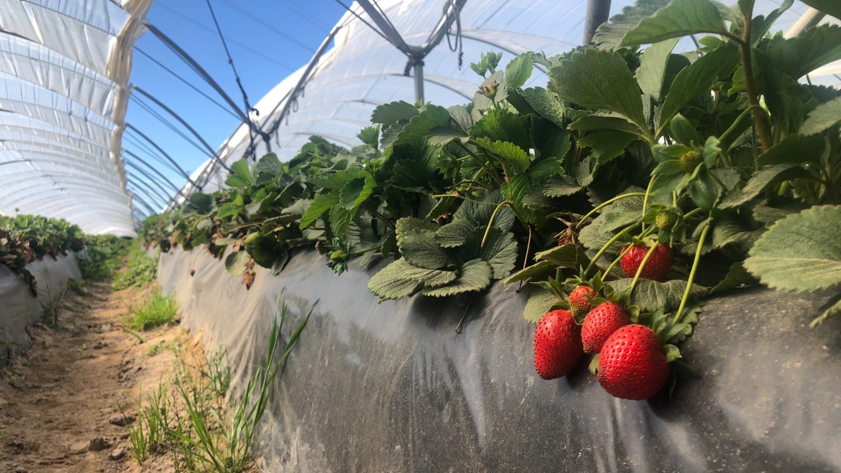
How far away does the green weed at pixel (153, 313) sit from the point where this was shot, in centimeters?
~175.4 cm
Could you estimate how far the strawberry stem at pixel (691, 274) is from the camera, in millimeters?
~317 mm
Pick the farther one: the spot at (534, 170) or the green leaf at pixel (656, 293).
the spot at (534, 170)
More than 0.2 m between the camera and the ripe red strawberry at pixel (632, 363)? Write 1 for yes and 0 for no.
1
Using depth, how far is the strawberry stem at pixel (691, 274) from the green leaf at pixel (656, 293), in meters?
~0.026 m
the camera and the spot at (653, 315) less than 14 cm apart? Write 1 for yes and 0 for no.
0
